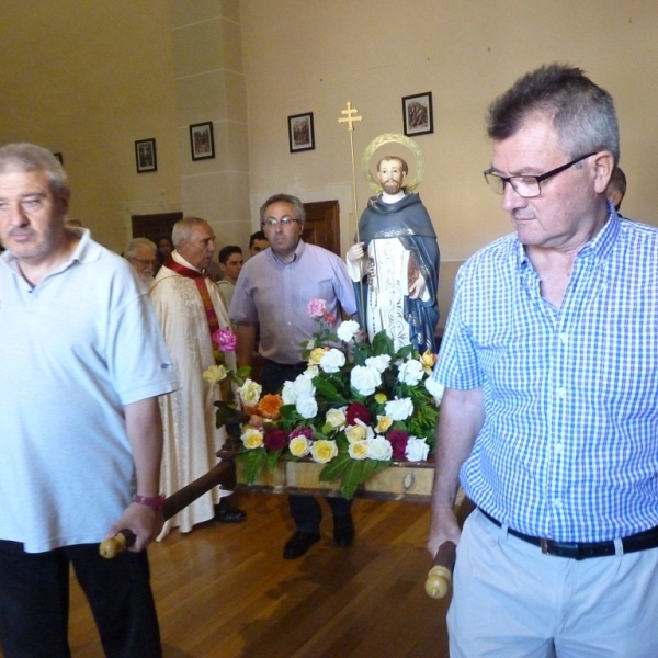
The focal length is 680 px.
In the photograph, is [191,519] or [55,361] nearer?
[55,361]

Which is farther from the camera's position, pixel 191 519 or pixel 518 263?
pixel 191 519

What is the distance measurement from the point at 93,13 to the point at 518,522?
28.0 ft

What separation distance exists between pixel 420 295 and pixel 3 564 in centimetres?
188

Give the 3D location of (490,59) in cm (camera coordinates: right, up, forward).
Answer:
(139, 232, 586)

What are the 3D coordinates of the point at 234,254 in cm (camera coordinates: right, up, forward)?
(-80, 62, 573)

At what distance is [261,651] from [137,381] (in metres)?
1.41

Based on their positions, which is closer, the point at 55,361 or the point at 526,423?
the point at 526,423

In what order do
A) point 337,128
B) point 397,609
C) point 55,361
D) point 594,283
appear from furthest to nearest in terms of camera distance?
point 337,128 → point 397,609 → point 55,361 → point 594,283

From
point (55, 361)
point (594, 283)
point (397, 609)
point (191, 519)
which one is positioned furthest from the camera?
point (191, 519)

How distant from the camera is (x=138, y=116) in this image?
26.2 ft

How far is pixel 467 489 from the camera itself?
4.75ft

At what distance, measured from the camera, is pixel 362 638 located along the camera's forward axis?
2.56 meters

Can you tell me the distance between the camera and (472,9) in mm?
5914

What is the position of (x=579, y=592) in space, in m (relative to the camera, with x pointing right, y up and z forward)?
(0.45, -0.48, 1.23)

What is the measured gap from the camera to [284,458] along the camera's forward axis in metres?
2.21

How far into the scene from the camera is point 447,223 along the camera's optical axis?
20.4ft

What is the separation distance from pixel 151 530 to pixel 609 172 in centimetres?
127

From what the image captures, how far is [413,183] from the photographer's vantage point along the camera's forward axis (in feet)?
10.0

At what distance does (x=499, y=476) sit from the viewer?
52.8 inches

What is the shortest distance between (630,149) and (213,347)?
373 centimetres

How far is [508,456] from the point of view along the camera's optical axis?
4.32 feet

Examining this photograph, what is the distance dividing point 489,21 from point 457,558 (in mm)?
5511
